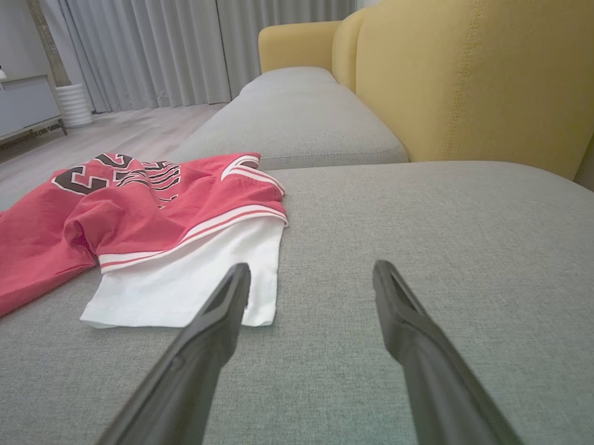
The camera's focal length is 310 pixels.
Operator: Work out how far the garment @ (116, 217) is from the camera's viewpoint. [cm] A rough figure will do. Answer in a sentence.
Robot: The garment @ (116, 217) appears at a camera distance of 27 cm.
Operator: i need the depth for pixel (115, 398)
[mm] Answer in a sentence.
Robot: Relative to the camera, pixel (115, 398) sits at a depth of 169 mm.
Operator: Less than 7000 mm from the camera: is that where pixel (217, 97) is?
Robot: Yes
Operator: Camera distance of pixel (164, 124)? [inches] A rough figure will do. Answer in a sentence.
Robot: From the viewpoint of this photo, pixel (164, 124) is 112 in away.
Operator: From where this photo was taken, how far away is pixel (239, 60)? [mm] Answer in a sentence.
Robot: Pixel (239, 60) sits 3550 mm from the camera.
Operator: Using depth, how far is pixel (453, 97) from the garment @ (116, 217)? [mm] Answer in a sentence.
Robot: The distance from pixel (453, 97) to the garment @ (116, 217) is 575 mm.
